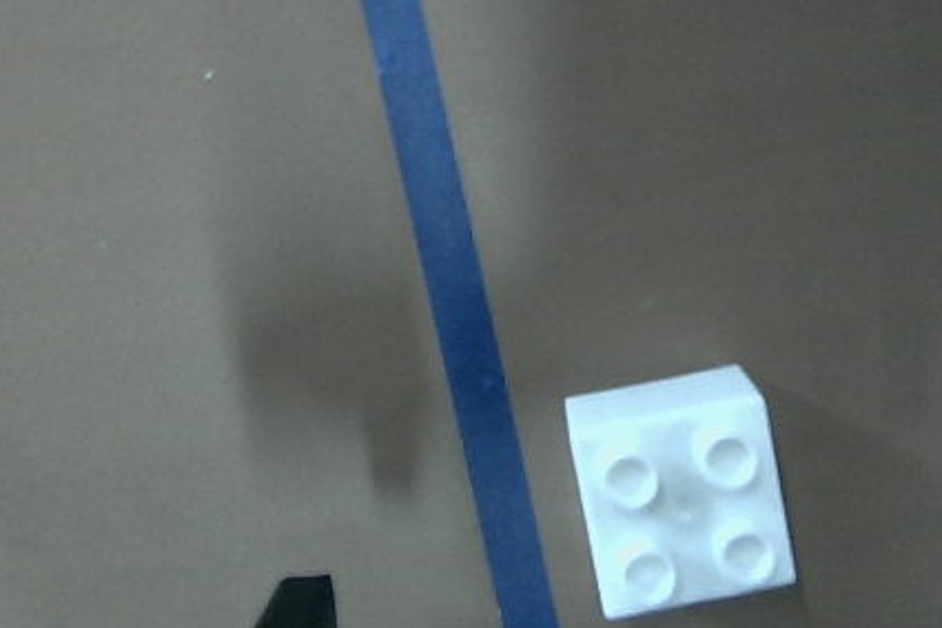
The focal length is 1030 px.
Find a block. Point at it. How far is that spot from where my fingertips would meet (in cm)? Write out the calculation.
Where the fingertips would meet: at (655, 586), depth ≈ 16.0 cm
Block: at (674, 462), depth ≈ 16.6 cm
Ahead = object depth − fingertip depth = 16.6 − 16.0 = 0.6 cm
Right of the fingertips ≈ 0.4 cm
Down from the fingertips ≈ -1.8 cm
Straight-line distance = √(ahead² + right² + down²) = √(0.6² + 0.4² + (-1.8)²) = 1.9 cm
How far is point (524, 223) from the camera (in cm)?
17.8
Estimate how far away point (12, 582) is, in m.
0.184
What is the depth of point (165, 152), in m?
0.176
